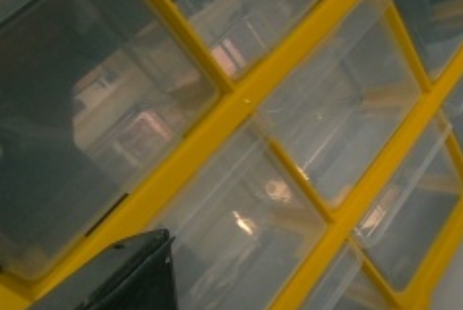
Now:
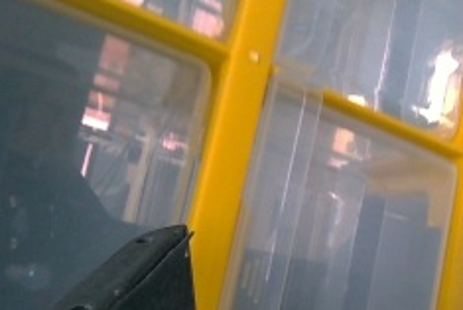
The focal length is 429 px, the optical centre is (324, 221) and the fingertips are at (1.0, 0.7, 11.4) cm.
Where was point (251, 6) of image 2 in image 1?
[259, 75]
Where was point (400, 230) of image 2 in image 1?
[275, 249]
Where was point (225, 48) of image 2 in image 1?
[234, 87]
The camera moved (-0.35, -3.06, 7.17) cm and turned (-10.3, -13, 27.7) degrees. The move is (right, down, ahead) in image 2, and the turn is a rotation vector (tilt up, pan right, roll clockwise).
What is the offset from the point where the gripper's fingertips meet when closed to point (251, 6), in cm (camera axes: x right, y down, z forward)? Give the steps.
Match in image 1: (259, 75)
Lens distortion: small
Without the rotation = (259, 75) rotated by (10.3, 13, -27.7) degrees = (270, 18)
Shift in x = 270 - 251 = 19 px
Pixels from centre = 270 - 324 = -54 px
Depth = (focal length * move right - pixels from centre * move ahead) / shift = (429 * (-0.35) - (-54) * 7.17) / 19 = (-150.15 - (-387.18)) / 19 = 237.03 / 19 = 12.5 cm
Right of the camera = (x - centre x) * depth / focal length = (251 - 324) * 12.5 / 429 = -2.1 cm
Down from the camera = (y - centre y) * depth / focal length = (6 - 221) * 12.5 / 429 = -6.3 cm
From the fingertips = (right, down, depth) - fingertips = (-2.1, -6.3, 12.5) - (1.0, 0.7, 11.4) = (-3.1, -7.0, 1.1) cm
Would closing now pinch that exact spot? no
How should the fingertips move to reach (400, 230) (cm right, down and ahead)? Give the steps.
Match in image 1: (275, 249)
Lens distortion: small
Without the rotation = (275, 249) rotated by (10.3, 13, -27.7) degrees = (369, 171)
Shift in y = 171 - 230 = -59 px
Pixels from centre = 171 - 221 = -50 px
Depth = (focal length * move down - pixels from centre * move ahead) / shift = (429 * (-3.06) - (-50) * 7.17) / (-59) = (-1312.74 - (-358.5)) / (-59) = -954.24 / (-59) = 16.2 cm
Right of the camera = (x - centre x) * depth / focal length = (400 - 324) * 16.2 / 429 = 2.9 cm
Down from the camera = (y - centre y) * depth / focal length = (230 - 221) * 16.2 / 429 = 0.3 cm
From the fingertips = (right, down, depth) - fingertips = (2.9, 0.3, 16.2) - (1.0, 0.7, 11.4) = (1.9, -0.4, 4.8) cm
Would closing now pinch that exact spot? no
